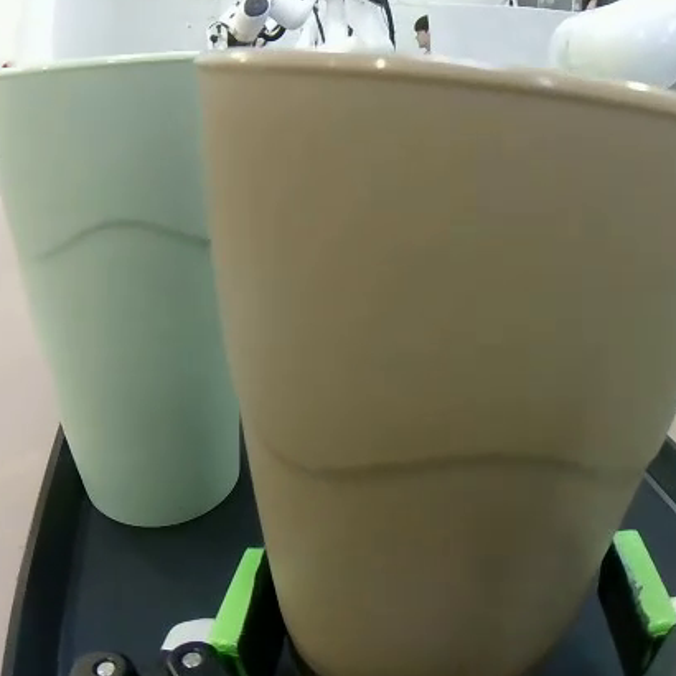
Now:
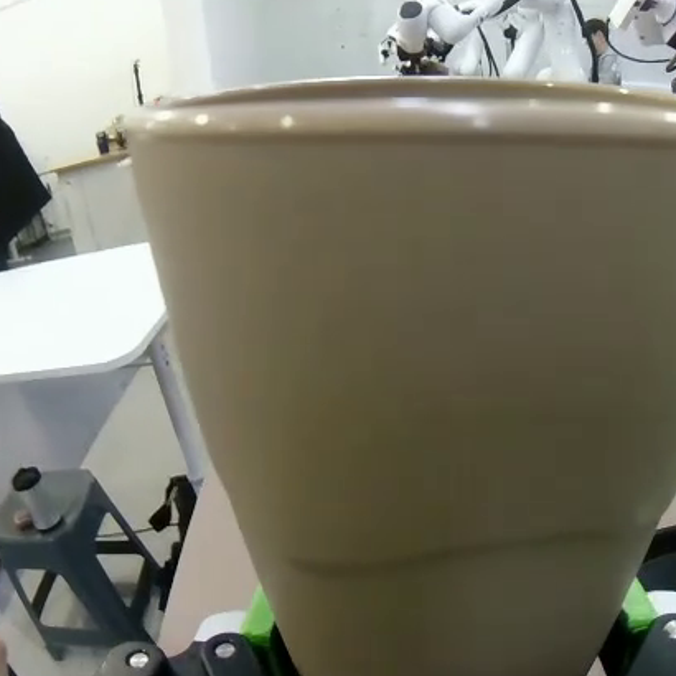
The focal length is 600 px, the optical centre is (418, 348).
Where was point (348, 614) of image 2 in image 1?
on the gripper
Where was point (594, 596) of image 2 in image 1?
on the gripper
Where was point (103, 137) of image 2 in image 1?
out of view
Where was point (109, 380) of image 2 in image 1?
out of view
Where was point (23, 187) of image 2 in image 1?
out of view
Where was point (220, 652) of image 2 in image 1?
on the gripper
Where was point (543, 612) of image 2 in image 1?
on the gripper
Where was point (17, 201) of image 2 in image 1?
out of view
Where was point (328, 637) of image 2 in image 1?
on the gripper
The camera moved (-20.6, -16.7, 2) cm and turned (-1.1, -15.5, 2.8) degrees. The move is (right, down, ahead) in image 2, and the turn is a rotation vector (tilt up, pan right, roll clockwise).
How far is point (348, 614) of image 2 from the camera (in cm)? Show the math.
In image 1: it moves with the camera, so can't triangulate
Depth by eye: about 7.9 cm
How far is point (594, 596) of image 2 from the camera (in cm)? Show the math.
In image 1: it moves with the camera, so can't triangulate
Depth by eye: about 8.3 cm
